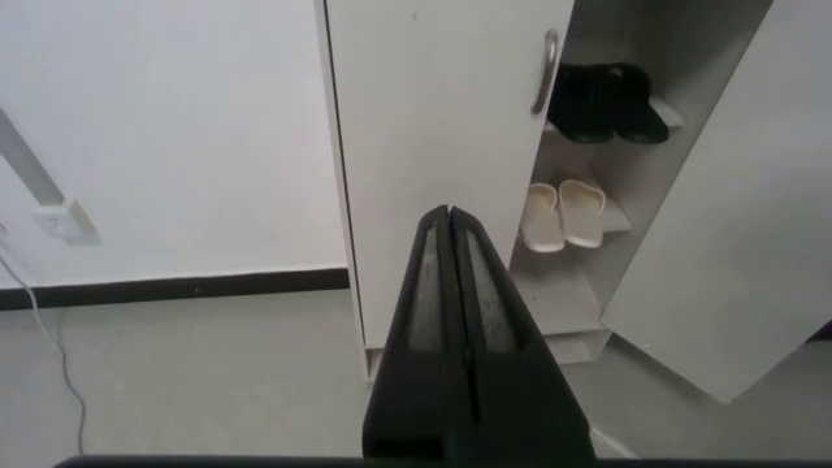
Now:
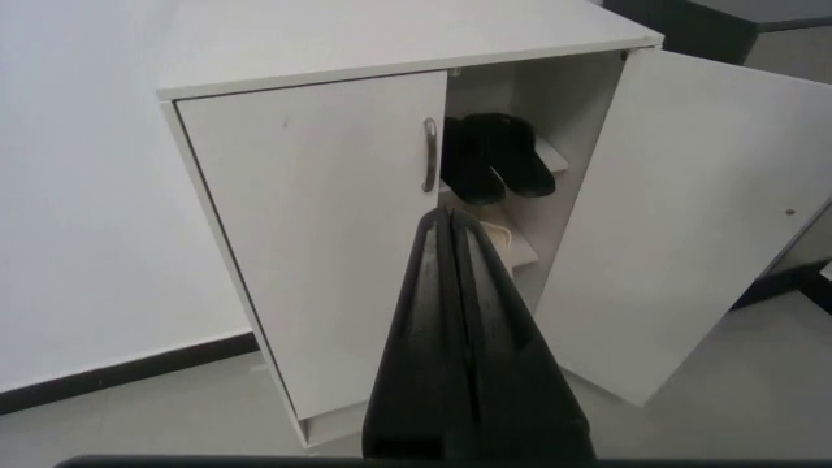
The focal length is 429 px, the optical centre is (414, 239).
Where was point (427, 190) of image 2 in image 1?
[535, 112]
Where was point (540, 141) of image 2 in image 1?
[655, 96]
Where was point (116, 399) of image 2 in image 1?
[206, 310]
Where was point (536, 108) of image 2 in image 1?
[652, 67]
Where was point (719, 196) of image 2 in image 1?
out of view
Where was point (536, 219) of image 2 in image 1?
[634, 186]
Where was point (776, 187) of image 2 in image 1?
out of view
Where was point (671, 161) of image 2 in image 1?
[812, 112]
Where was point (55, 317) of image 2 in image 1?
[171, 222]
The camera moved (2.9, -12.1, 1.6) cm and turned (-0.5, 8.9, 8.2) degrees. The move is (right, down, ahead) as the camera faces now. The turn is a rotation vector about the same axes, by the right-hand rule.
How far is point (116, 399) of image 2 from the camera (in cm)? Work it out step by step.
Match in image 1: (206, 310)
Lens distortion: small
With the camera's turn undone = (206, 310) rotated by (0.5, -8.9, -8.2) degrees = (131, 349)
Shift in y = 349 − 399 = -50 px
Pixels from centre = 349 − 239 = 110 px
Depth = (focal length × move down − pixels from centre × move ahead) / shift = (429 × (-12.1) − 110 × 1.6) / (-50) = (-5190.9 − 176) / (-50) = -5366.9 / (-50) = 107.3 cm
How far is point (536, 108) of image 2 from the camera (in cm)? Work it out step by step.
Match in image 1: (652, 67)
Lens distortion: small
With the camera's turn undone = (652, 67) rotated by (0.5, -8.9, -8.2) degrees = (547, 48)
Shift in y = 48 − 108 = -60 px
Pixels from centre = 48 − 239 = -191 px
Depth = (focal length × move down − pixels from centre × move ahead) / shift = (429 × (-12.1) − (-191) × 1.6) / (-60) = (-5190.9 − (-305.6)) / (-60) = -4885.3 / (-60) = 81.4 cm
